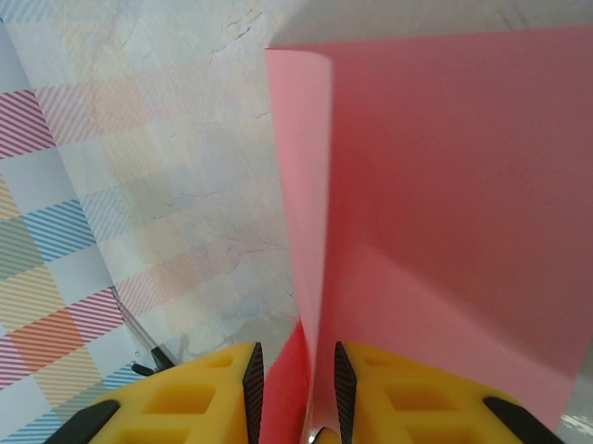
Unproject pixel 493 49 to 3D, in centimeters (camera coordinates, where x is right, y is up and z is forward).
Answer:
(3.8, 3.3, 6.8)

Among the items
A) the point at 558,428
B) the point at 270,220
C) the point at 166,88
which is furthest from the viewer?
the point at 166,88

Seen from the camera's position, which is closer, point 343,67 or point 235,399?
point 235,399

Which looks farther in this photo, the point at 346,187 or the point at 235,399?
the point at 346,187

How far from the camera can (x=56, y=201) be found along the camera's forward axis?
22.84 inches

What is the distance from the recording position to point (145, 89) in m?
0.202

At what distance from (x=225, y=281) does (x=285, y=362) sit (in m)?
0.087

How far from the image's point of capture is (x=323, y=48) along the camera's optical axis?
99 mm

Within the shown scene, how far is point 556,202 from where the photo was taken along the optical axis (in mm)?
71

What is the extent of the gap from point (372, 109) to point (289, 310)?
0.358 ft

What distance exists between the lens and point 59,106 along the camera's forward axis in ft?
1.300

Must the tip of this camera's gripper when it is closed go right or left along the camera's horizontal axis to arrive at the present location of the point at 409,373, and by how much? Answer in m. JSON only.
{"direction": "right", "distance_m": 0.021}

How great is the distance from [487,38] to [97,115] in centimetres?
30.3

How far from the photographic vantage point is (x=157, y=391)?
0.220 feet

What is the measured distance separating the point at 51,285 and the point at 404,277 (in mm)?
661

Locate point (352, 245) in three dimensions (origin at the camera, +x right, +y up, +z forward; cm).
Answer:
(2.0, -0.7, 11.8)

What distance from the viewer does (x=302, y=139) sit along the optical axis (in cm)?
11.7

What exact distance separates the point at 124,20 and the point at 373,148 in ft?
0.548

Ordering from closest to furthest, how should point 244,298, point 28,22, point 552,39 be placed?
1. point 552,39
2. point 244,298
3. point 28,22

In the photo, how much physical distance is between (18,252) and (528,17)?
687 millimetres

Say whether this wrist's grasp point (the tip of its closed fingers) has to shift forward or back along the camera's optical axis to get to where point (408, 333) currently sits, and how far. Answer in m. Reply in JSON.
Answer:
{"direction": "forward", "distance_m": 0.022}

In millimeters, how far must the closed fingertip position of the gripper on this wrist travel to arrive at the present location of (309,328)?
69

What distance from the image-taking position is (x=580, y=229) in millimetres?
70

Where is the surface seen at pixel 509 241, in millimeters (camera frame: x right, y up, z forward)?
(48, -4, 80)

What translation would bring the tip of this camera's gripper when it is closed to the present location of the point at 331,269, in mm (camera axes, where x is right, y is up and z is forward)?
(13, 18, 38)

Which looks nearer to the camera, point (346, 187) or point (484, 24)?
point (484, 24)

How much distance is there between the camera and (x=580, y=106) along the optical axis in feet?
0.203
